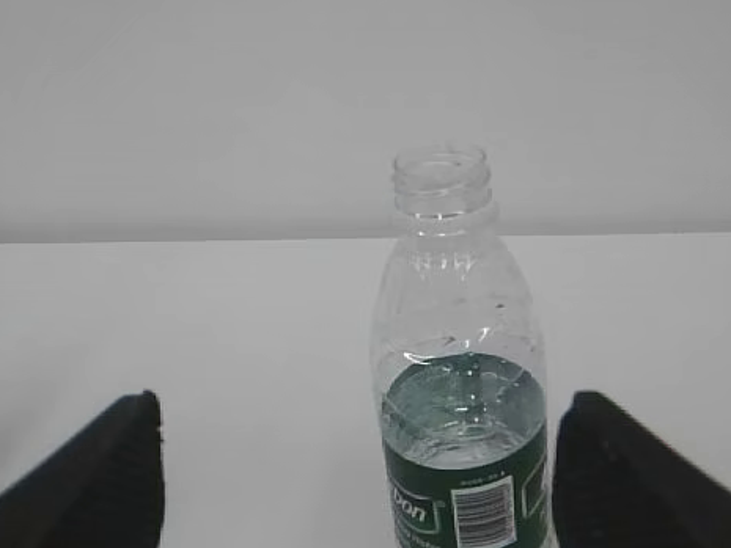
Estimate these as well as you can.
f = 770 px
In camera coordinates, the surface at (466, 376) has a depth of 24 cm.
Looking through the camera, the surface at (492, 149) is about 53 cm away.
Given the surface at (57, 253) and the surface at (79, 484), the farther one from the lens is the surface at (57, 253).
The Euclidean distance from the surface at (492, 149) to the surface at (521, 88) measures 5 cm.
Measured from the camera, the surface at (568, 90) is 50 cm away.
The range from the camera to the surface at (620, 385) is 39 cm.
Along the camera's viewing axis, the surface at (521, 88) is 51 cm out.
